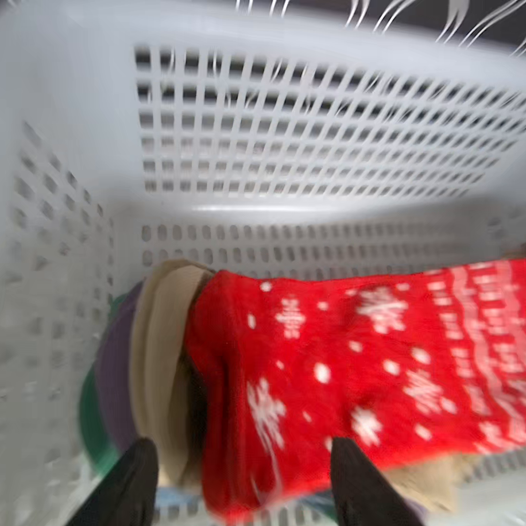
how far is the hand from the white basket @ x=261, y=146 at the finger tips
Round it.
6 inches
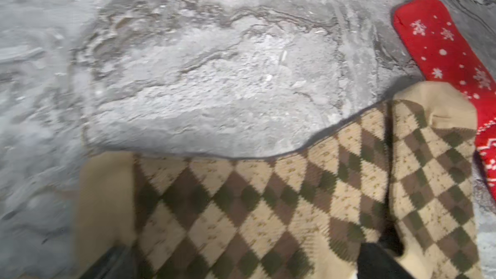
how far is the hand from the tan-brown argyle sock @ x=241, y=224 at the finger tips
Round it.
3 inches
